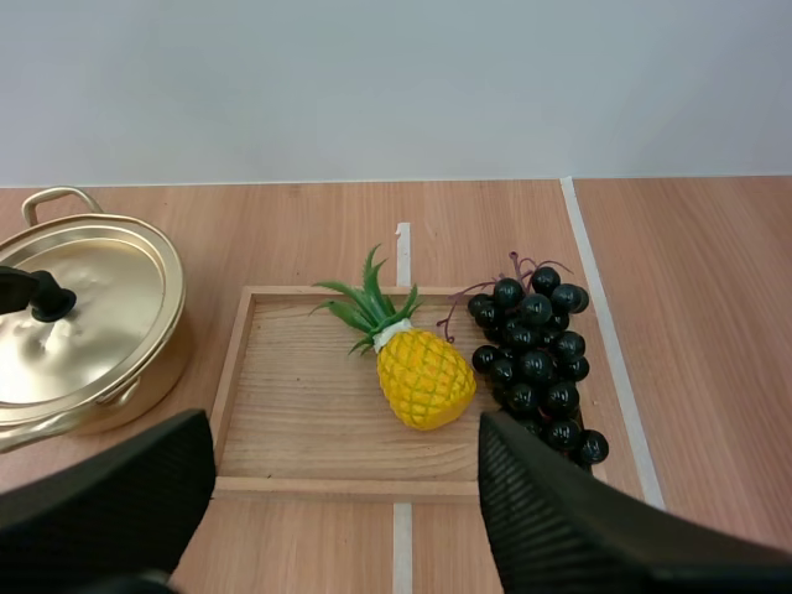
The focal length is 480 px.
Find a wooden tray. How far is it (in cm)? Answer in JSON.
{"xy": [306, 426], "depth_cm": 33.9}
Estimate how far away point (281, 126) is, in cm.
43.6
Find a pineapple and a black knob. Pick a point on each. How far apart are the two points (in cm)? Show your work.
Pineapple: pixel (427, 383), depth ≈ 29.3 cm
Black knob: pixel (37, 290), depth ≈ 30.1 cm
Gap in the image plane ≈ 25.3 cm
Depth gap = 30.1 - 29.3 = 0.8 cm
Total distance = sqrt(gap in the image plane^2 + depth gap^2) = sqrt(25.3^2 + 0.8^2) = 25.3 cm
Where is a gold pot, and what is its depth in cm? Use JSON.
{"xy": [83, 370], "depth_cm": 29.8}
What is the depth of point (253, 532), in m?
0.308
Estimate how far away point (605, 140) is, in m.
0.444
